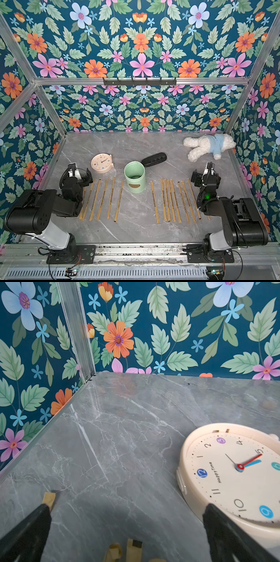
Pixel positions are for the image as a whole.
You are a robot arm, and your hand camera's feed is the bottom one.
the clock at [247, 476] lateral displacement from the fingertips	13 cm right.
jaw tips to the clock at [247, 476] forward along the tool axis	6 cm.
